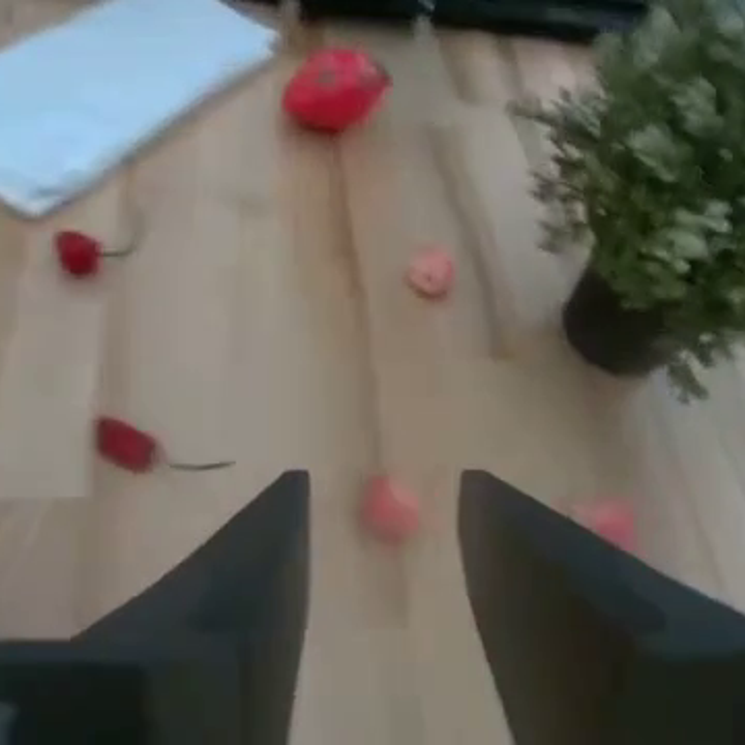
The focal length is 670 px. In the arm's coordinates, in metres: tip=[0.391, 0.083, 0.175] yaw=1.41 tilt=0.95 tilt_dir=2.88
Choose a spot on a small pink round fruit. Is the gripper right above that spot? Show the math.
Small pink round fruit: at (388, 499)
Where the gripper would land: (285, 687)
Gap right in the image ≈ 0.046 m
Gap up in the image ≈ 0.083 m
Image right, in the arm's axes = (cos(yaw), sin(yaw)) = (cos(1.41), sin(1.41)) = (0.160, 0.987)
Image up, in the arm's axes = (-sin(yaw), cos(yaw)) = (-0.987, 0.160)
Move = gap right * image right + gap up * image up = 0.046 * (0.160, 0.987) + 0.083 * (-0.987, 0.160) = (-0.075, 0.059) m
Goal = tip + move = (0.391, 0.083) + (-0.075, 0.059) = (0.316, 0.142) m
Distance to move = sqrt((-0.075)^2 + 0.059^2) = 0.095 m
Lined up (within 0.02 m)? 0.095 >= 0.02, so no
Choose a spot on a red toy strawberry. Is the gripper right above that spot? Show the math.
Red toy strawberry: at (338, 85)
Where the gripper would land: (285, 687)
Gap right in the image ≈ 0.017 m
Gap up in the image ≈ 0.350 m
Image right, in the arm's axes = (cos(yaw), sin(yaw)) = (cos(1.41), sin(1.41)) = (0.160, 0.987)
Image up, in the arm's axes = (-sin(yaw), cos(yaw)) = (-0.987, 0.160)
Move = gap right * image right + gap up * image up = 0.017 * (0.160, 0.987) + 0.350 * (-0.987, 0.160) = (-0.343, 0.073) m
Goal = tip + move = (0.391, 0.083) + (-0.343, 0.073) = (0.048, 0.156) m
Distance to move = sqrt((-0.343)^2 + 0.073^2) = 0.351 m
Lined up (within 0.02 m)? 0.351 >= 0.02, so no
